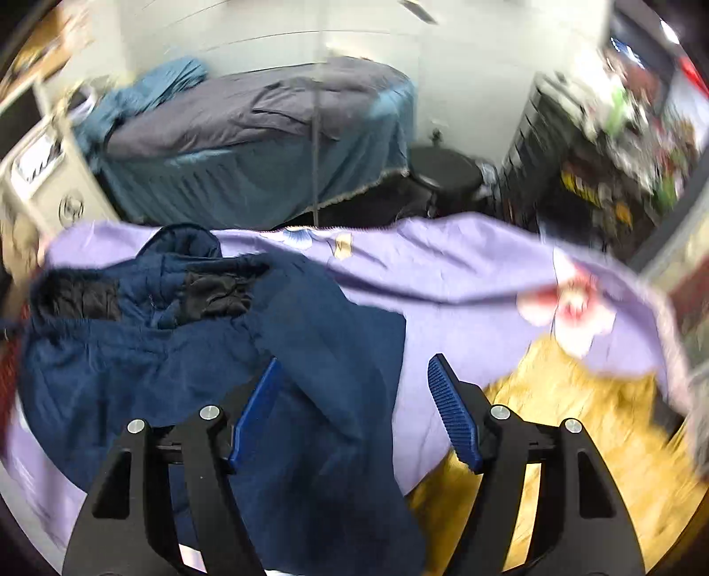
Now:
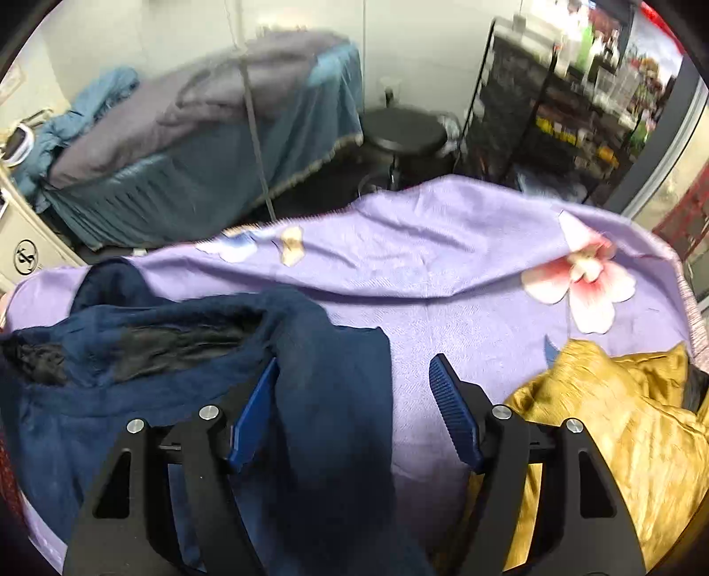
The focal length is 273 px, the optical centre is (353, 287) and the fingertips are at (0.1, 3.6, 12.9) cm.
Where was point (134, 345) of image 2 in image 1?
[197, 288]
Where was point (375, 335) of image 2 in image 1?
[397, 319]
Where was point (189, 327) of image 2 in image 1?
[251, 276]
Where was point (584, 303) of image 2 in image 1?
[568, 328]
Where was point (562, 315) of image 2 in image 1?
[546, 334]
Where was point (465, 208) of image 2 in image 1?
[480, 239]
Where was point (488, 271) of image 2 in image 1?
[491, 288]
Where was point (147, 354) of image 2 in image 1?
[209, 296]
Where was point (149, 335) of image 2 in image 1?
[212, 280]
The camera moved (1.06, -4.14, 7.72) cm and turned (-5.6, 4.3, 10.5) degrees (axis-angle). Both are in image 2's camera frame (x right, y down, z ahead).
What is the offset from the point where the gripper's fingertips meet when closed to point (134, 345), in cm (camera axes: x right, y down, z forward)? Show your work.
Match in image 1: (197, 288)
Lens distortion: too large to triangulate
Estimated depth ≈ 16.1 cm
Right of the camera ≈ -17.3 cm
Down from the camera ≈ 4.6 cm
Offset = (right, down, depth) − fingertips = (-17.3, 4.6, 16.1) − (0.1, 3.6, 12.9) = (-17.4, 1.0, 3.2) cm
Between the fingers? no
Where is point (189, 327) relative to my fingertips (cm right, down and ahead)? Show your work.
Match in image 1: (251, 276)
Lens distortion: too large to triangulate
Estimated depth ≈ 17.7 cm
Right of the camera ≈ -12.3 cm
Down from the camera ≈ 3.0 cm
Offset = (right, down, depth) − fingertips = (-12.3, 3.0, 17.7) − (0.1, 3.6, 12.9) = (-12.4, -0.6, 4.8) cm
Between the fingers? no
